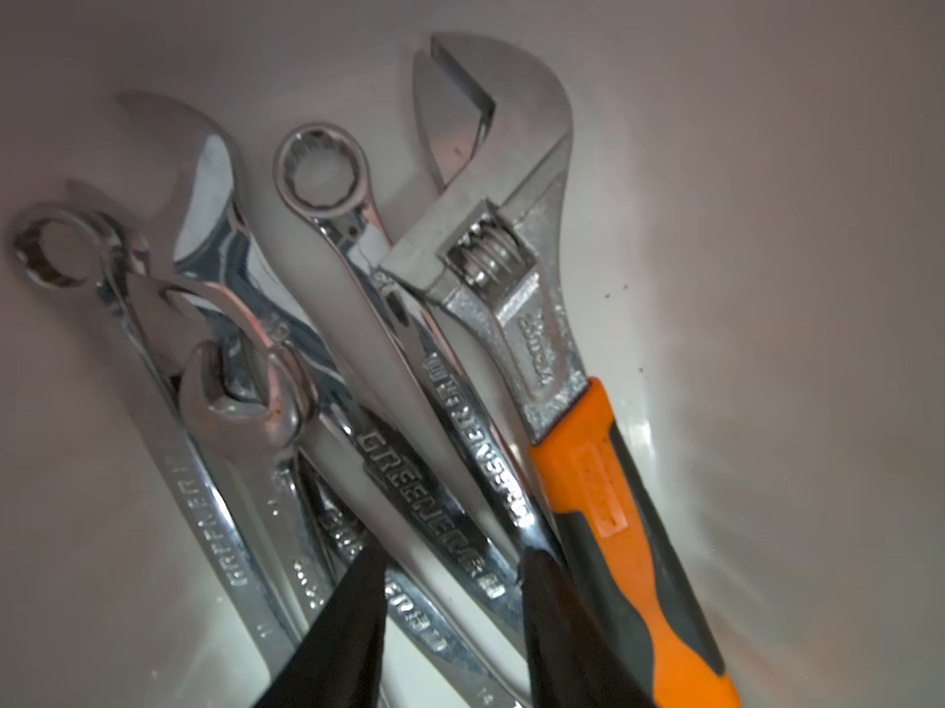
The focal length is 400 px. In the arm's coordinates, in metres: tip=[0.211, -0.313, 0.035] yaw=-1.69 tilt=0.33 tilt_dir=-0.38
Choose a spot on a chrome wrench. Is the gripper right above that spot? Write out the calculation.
Chrome wrench: at (423, 491)
Where the gripper would land: (446, 532)
Gap right in the picture: about -0.007 m
Gap up in the picture: about 0.012 m
Picture right, in the arm's axes = (cos(yaw), sin(yaw)) = (cos(-1.69), sin(-1.69)) = (-0.119, -0.993)
Picture up, in the arm's axes = (-sin(yaw), cos(yaw)) = (0.993, -0.119)
Move = gap right * picture right + gap up * picture up = -0.007 * (-0.119, -0.993) + 0.012 * (0.993, -0.119) = (0.013, 0.006) m
New position = tip + move = (0.211, -0.313) + (0.013, 0.006) = (0.224, -0.307) m
Length of the move = sqrt(0.013^2 + 0.006^2) = 0.014 m
Lined up (within 0.02 m)? 0.014 < 0.02, so yes
